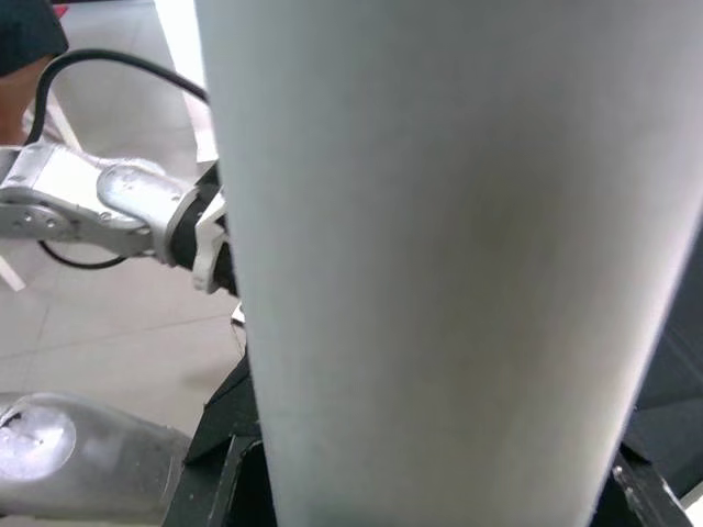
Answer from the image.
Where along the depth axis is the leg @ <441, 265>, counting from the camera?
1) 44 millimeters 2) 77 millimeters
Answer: 1)
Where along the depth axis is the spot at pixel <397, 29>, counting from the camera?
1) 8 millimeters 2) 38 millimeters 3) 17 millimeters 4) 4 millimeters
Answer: 2)
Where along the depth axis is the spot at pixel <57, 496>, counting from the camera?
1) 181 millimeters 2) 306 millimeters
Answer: 2)
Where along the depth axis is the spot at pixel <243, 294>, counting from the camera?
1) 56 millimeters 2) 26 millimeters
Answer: 1)
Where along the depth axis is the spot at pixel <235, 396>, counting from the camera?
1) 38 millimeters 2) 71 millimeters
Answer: 2)
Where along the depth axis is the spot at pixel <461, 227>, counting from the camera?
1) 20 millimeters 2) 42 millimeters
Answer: 2)
